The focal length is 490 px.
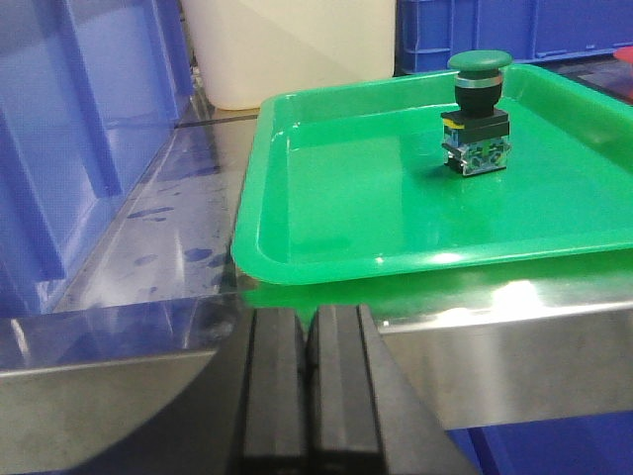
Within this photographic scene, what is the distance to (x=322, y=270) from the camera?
7.96 inches

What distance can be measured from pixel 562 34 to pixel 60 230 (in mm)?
554

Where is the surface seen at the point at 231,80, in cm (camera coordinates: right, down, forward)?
(-8.0, -15.0, 53.9)

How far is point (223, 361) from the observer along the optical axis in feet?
0.295

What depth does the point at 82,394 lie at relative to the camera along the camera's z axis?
0.625 ft

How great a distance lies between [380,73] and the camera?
0.555 m

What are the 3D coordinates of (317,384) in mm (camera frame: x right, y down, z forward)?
(2, 29, 85)

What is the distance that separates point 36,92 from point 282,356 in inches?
9.26

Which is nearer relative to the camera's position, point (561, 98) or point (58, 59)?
point (58, 59)

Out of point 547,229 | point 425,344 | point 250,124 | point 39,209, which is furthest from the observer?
point 250,124

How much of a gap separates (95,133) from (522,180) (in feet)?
0.920

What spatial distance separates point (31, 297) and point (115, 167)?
0.120 meters

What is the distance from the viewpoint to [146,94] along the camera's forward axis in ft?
1.456

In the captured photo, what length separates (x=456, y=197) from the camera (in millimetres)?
311

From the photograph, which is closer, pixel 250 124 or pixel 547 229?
pixel 547 229

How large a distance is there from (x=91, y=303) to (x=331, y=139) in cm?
25.2

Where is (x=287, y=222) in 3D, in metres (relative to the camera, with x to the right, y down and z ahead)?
(-0.011, 0.004, 0.307)

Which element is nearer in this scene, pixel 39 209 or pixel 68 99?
pixel 39 209

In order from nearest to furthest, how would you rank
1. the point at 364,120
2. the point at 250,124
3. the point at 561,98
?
the point at 561,98 → the point at 364,120 → the point at 250,124

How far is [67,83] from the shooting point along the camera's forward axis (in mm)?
294

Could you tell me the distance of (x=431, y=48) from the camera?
22.00 inches

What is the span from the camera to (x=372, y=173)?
362 mm

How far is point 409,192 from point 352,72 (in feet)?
0.854
